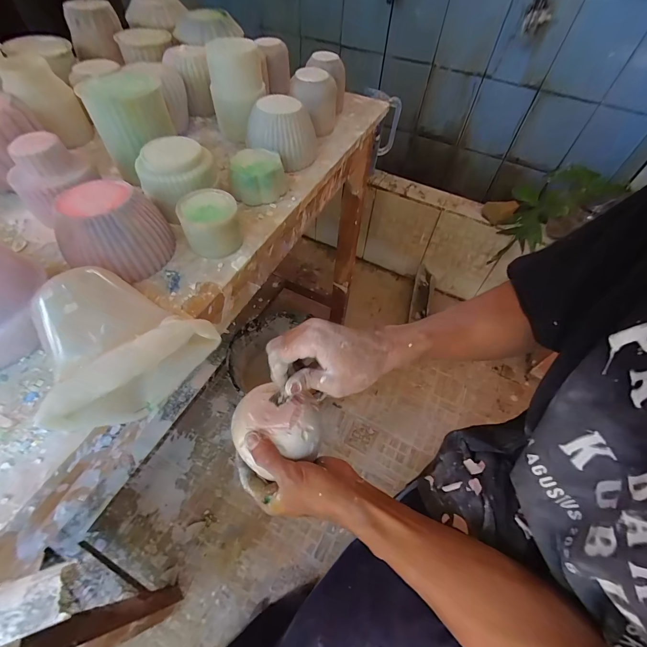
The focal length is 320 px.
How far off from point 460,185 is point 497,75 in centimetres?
48.2

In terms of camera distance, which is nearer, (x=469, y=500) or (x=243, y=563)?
(x=469, y=500)

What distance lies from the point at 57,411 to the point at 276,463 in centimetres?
18.0

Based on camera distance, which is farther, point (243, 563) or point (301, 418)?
point (243, 563)

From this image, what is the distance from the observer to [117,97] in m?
0.369

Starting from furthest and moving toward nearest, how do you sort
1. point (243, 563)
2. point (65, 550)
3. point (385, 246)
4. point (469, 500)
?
point (385, 246) > point (243, 563) > point (65, 550) > point (469, 500)

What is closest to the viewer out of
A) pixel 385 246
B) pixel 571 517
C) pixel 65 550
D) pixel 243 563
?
pixel 571 517

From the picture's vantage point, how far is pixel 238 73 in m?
0.454

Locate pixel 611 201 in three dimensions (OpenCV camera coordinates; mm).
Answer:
(931, -393, 1026)

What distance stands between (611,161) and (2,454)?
72.81 inches

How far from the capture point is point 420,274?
4.084 ft

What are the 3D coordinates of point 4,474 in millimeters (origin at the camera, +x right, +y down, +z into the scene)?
(-240, 113, 239)

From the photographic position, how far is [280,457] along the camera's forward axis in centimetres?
31.3

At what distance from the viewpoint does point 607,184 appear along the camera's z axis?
1.019 m

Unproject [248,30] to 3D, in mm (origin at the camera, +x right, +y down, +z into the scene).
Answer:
(-391, -1517, 1649)

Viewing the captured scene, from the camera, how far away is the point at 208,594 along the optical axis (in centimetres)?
76.9

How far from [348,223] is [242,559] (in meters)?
0.910

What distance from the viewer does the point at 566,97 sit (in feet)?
3.636

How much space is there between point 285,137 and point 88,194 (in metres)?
0.264

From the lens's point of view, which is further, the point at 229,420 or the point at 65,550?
the point at 229,420

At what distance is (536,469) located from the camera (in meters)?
0.279

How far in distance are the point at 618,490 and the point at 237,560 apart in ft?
2.836

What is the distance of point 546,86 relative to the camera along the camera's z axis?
1.131 m
